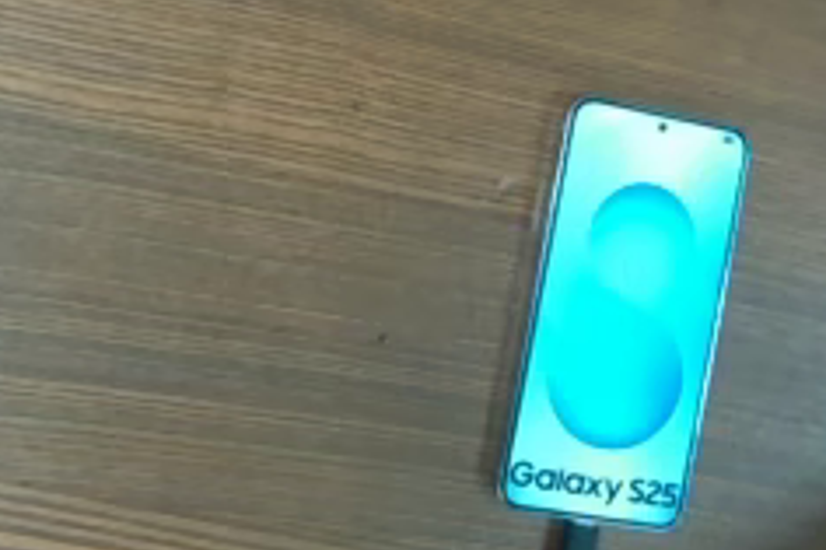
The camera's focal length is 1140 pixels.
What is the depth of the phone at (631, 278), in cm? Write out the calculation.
Physical size ~ 14.5 cm
Endpoints: (589, 520), (660, 113)
Size in pixels = sqrt((660 - 589)**2 + (520 - 113)**2) = 413 px
Distance from the camera = focal length * physical size / size in pixels = 1140 * 14.5 / 413 = 40.0 cm
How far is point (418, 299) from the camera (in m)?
0.393
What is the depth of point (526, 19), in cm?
40.2
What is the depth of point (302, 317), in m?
0.385
